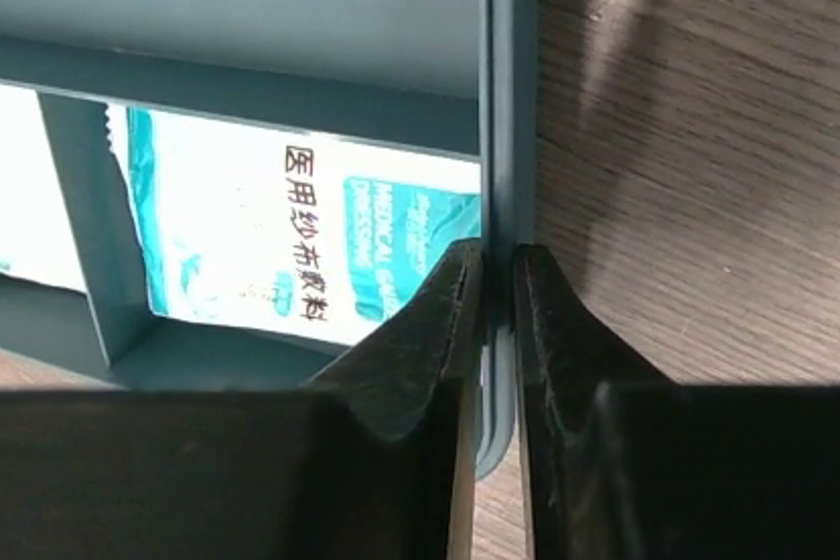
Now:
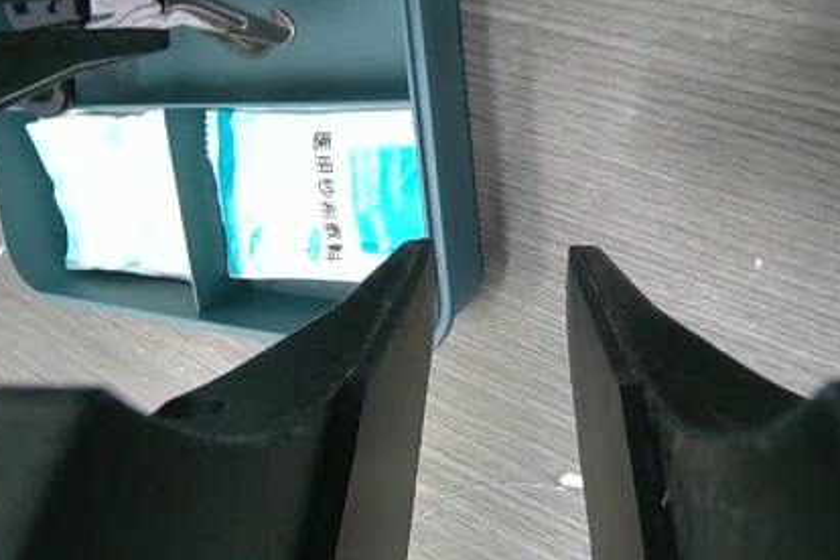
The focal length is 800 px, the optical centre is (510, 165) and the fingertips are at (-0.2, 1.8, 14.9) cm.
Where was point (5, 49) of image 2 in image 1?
out of view
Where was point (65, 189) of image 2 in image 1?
out of view
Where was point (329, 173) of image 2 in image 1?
[310, 206]
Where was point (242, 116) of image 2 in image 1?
[166, 113]
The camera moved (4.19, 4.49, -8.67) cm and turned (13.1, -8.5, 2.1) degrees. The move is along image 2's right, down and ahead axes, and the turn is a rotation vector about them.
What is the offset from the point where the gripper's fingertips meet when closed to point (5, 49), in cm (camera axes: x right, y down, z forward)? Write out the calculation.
Same point in image 1: out of view, so can't triangulate
Depth by eye ≈ 19.2 cm
Right of the camera ≈ -12.3 cm
Down from the camera ≈ -2.8 cm
Offset = (right, down, depth) − fingertips = (-12.3, -2.8, 19.2) − (-0.2, 1.8, 14.9) = (-12.1, -4.6, 4.3) cm
Between the fingers? no
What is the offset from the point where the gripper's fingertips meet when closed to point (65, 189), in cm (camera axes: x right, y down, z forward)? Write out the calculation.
Same point in image 1: out of view, so can't triangulate
Depth by eye ≈ 32.7 cm
Right of the camera ≈ -18.4 cm
Down from the camera ≈ 1.0 cm
Offset = (right, down, depth) − fingertips = (-18.4, 1.0, 32.7) − (-0.2, 1.8, 14.9) = (-18.2, -0.8, 17.8) cm
Between the fingers? no
